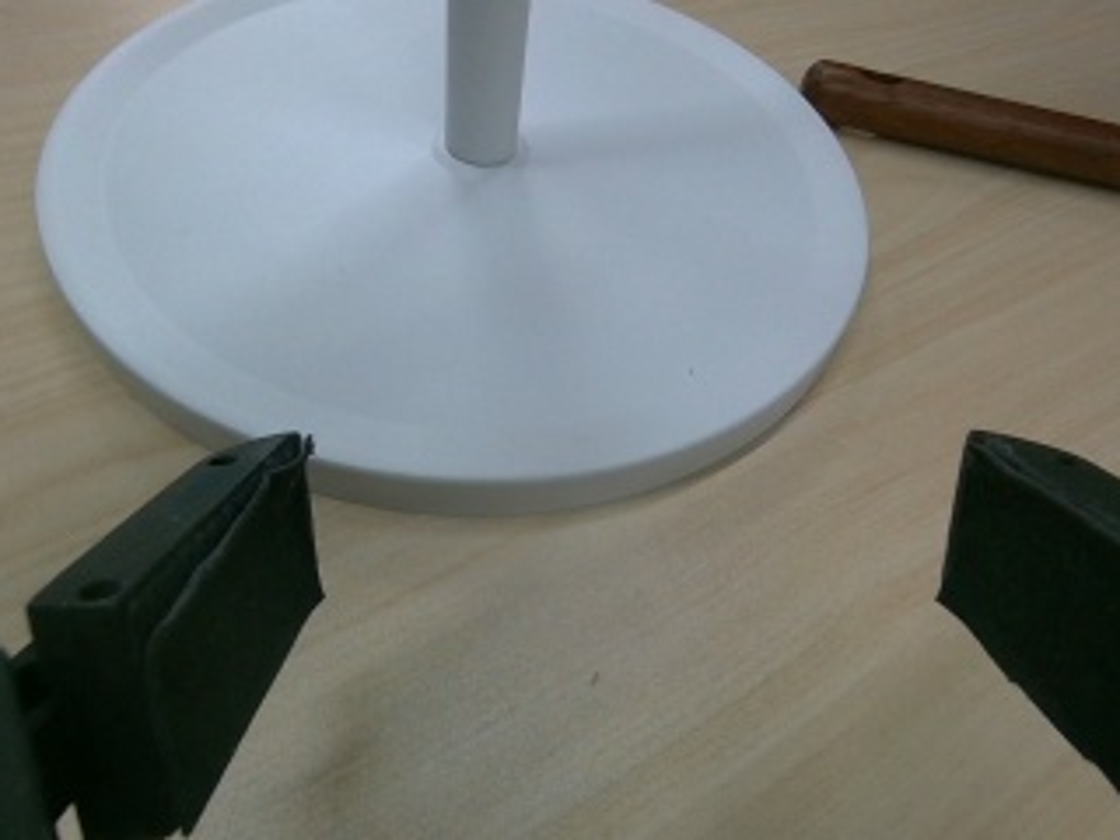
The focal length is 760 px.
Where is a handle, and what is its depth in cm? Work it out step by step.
Location: (915, 113)
Endpoints: (998, 159), (1010, 104)
Size in pixels = sqrt((1010 - 998)^2 + (159 - 104)^2) = 56 px
True size: about 1.7 cm
Distance = focal length * true size / size in pixels = 760 * 1.7 / 56 = 23.1 cm
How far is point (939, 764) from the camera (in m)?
0.133
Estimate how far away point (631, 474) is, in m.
0.153
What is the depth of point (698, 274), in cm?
18.4
